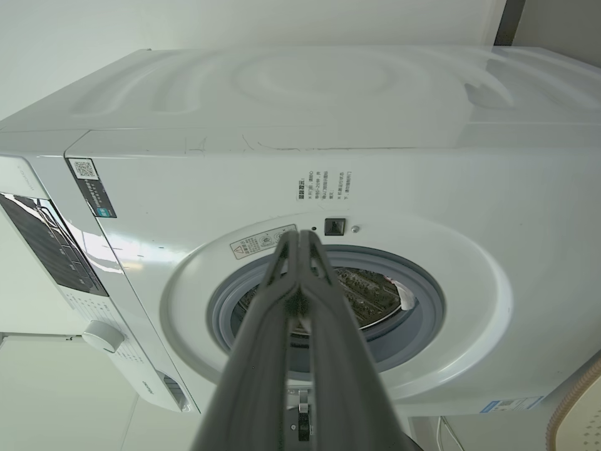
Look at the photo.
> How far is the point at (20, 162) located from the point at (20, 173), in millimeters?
14 millimeters
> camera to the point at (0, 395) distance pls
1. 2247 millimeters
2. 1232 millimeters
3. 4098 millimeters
2
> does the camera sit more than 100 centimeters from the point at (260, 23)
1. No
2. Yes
1
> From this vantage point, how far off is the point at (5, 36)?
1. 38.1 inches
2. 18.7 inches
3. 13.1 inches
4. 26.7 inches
4
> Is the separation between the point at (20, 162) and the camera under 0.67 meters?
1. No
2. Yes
2
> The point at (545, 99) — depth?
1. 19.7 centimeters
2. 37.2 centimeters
2
